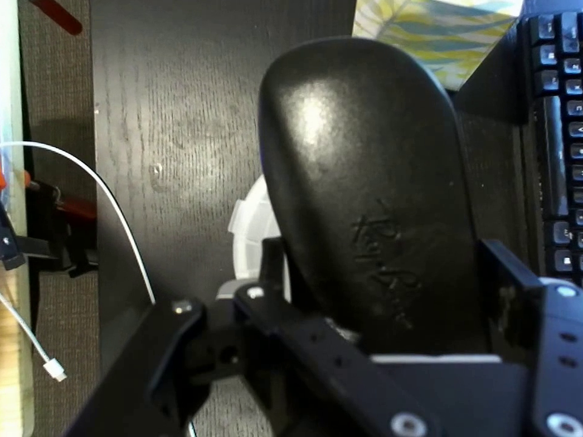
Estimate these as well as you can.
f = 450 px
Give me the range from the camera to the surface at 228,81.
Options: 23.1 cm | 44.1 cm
44.1 cm
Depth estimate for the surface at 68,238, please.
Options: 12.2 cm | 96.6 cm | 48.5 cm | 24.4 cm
48.5 cm
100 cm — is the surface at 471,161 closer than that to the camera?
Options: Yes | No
Yes
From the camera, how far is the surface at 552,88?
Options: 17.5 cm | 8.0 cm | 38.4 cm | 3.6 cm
38.4 cm
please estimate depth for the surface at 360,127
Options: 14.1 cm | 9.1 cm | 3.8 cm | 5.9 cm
14.1 cm
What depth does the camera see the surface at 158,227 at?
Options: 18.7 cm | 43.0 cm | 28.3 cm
43.0 cm
